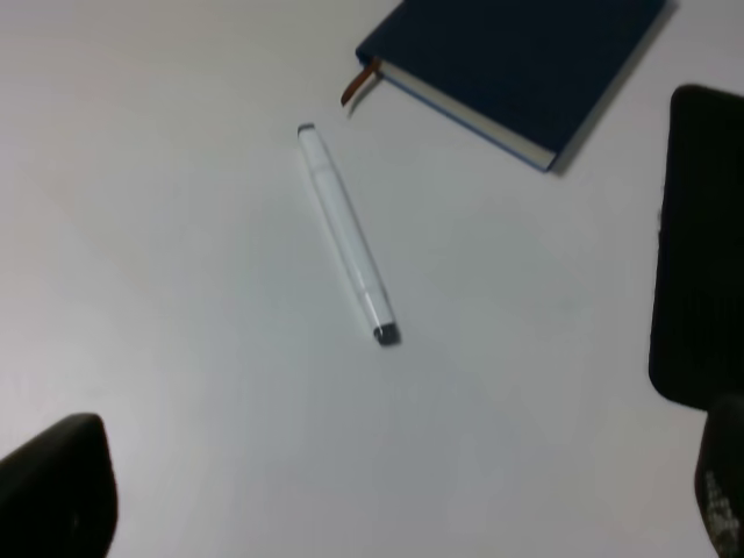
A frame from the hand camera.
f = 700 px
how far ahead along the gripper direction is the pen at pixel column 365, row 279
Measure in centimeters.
27.9
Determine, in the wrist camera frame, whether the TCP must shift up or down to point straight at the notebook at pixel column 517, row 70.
up
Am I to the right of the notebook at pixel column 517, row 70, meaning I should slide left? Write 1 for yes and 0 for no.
0
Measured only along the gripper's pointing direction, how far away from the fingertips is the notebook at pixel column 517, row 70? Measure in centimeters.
39.7
